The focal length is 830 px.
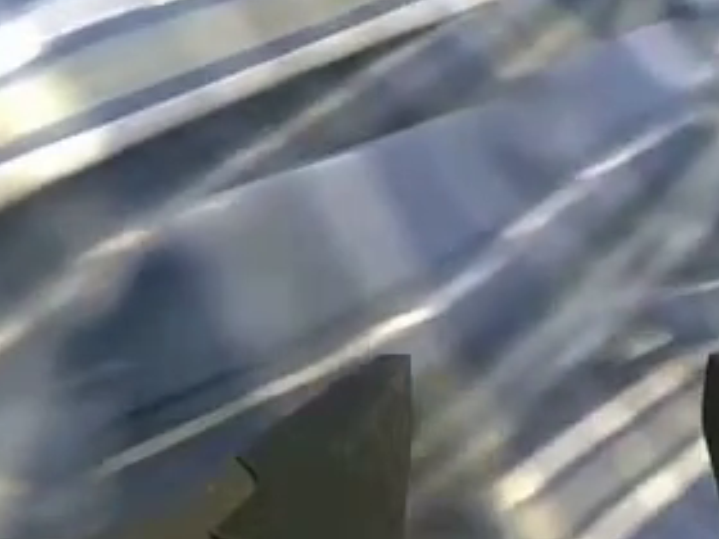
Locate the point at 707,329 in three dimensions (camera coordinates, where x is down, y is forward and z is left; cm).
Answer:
(1.5, 19.1, -8.3)

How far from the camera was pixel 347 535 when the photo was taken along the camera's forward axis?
76mm

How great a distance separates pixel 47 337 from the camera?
14.9 cm

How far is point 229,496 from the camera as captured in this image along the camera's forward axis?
0.069m

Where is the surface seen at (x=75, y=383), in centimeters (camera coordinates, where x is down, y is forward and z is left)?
(2.0, 15.0, 4.8)

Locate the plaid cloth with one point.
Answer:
[145, 91]

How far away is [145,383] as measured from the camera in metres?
0.152

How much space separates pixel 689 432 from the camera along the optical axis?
0.176 metres

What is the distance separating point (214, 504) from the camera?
0.068 metres

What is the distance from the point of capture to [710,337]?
0.190 metres

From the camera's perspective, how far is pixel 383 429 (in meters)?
0.087
